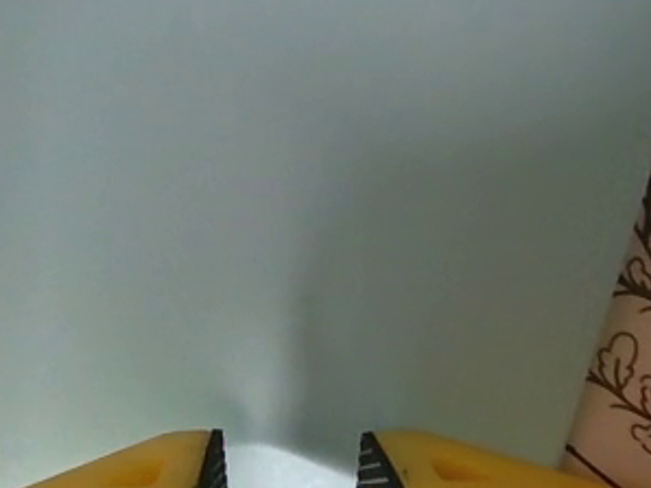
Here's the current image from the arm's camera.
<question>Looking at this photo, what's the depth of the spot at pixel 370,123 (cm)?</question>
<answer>7.9 cm</answer>
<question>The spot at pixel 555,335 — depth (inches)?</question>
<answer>3.1 in</answer>
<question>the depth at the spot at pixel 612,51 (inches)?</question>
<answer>2.6 in</answer>
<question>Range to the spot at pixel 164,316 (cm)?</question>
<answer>10.1 cm</answer>
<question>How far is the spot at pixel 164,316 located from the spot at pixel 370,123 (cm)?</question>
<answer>3.7 cm</answer>
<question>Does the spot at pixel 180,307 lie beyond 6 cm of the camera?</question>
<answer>yep</answer>
